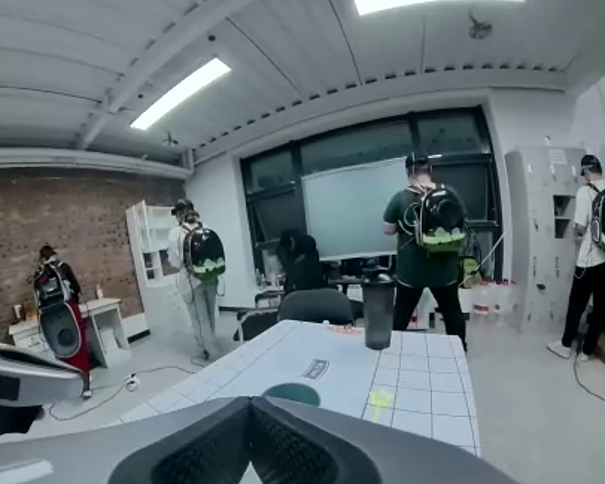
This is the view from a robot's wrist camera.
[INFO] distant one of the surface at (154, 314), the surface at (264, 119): the surface at (264, 119)
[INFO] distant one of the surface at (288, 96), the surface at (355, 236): the surface at (355, 236)
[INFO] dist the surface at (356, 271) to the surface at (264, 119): 8.2 ft
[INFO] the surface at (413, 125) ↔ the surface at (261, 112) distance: 6.5 ft
